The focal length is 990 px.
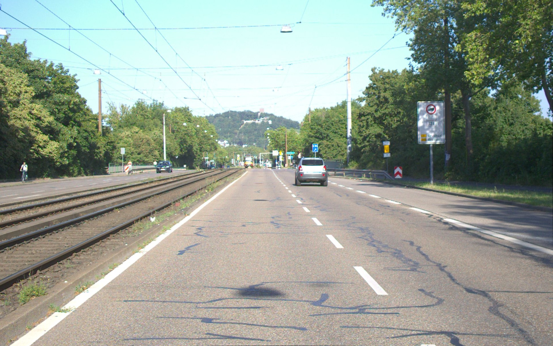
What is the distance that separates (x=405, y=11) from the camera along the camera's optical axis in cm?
6633

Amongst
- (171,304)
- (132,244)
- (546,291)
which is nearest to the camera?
(171,304)

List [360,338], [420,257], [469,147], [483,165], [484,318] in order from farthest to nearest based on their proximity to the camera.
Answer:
[469,147] → [483,165] → [420,257] → [484,318] → [360,338]

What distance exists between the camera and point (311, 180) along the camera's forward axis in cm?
5727

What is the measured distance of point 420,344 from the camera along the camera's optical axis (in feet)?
27.5

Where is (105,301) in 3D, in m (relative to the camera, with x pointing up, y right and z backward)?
(-1.43, -1.85, -10.80)

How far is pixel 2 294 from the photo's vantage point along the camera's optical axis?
11.6 metres

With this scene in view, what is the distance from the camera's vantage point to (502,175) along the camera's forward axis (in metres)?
59.3

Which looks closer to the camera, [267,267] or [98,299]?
[98,299]

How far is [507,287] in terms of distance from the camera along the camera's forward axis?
39.7 feet

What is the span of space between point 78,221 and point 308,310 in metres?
16.9

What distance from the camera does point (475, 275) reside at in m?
13.3

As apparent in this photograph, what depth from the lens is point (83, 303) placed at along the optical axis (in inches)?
415

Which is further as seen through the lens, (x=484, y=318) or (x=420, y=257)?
(x=420, y=257)

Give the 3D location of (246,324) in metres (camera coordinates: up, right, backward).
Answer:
(-1.45, -0.26, -9.28)

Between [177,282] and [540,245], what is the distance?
28.3 ft

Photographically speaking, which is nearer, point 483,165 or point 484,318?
point 484,318

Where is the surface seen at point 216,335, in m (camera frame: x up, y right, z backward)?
(-1.45, -0.51, -8.71)

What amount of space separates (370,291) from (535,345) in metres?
3.53

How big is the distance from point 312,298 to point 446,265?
4.30m

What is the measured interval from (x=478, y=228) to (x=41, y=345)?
16.5 metres

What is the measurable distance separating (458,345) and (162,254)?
8353mm

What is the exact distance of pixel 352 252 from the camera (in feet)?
54.4
